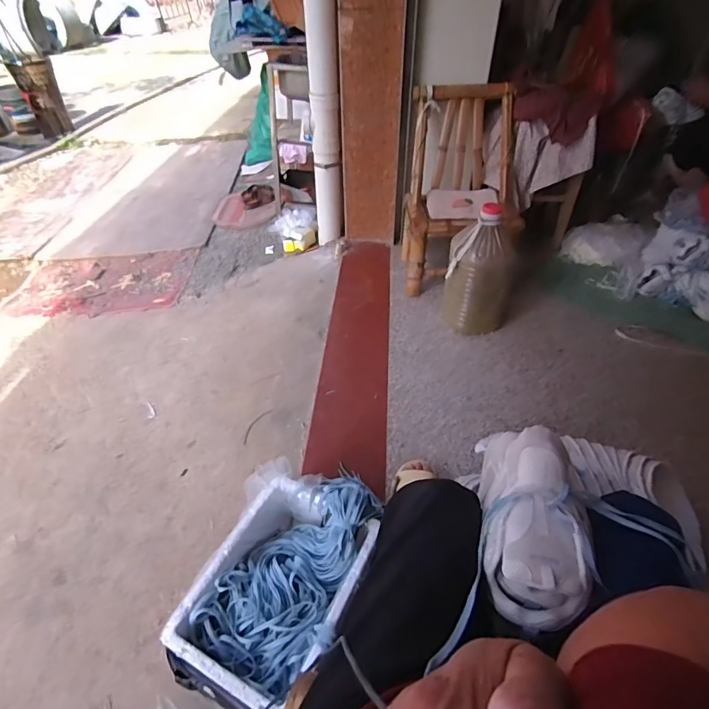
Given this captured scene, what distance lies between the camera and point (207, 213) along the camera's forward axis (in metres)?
2.35

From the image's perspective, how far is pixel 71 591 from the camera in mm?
951

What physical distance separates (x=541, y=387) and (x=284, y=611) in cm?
91.7

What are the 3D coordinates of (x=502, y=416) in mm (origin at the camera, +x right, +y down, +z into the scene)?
(408, 172, 1167)

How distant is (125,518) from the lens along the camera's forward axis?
1066 millimetres

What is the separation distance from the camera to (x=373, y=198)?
1.78 metres

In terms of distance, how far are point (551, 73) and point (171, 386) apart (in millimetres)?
1951

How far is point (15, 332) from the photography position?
1668 mm

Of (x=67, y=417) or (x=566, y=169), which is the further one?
(x=566, y=169)

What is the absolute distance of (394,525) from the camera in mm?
582

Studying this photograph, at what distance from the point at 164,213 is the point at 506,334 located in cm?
193.5

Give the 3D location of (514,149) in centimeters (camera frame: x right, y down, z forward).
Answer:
(57.7, -74.1, 152.8)

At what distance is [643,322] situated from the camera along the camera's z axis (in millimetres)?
1454

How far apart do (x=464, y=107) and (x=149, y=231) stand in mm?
1628

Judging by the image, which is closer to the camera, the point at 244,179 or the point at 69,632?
the point at 69,632

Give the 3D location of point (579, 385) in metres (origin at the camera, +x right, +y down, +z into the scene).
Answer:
(0.660, 0.091, 1.240)

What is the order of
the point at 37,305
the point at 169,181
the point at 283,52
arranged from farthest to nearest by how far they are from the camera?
1. the point at 169,181
2. the point at 283,52
3. the point at 37,305

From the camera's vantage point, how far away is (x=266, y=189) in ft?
7.83

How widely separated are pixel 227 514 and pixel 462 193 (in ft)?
4.37

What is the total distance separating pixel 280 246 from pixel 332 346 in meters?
0.83

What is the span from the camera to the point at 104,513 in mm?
1084

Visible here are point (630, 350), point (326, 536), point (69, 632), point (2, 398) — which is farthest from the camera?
point (2, 398)

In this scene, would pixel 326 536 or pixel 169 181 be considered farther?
pixel 169 181
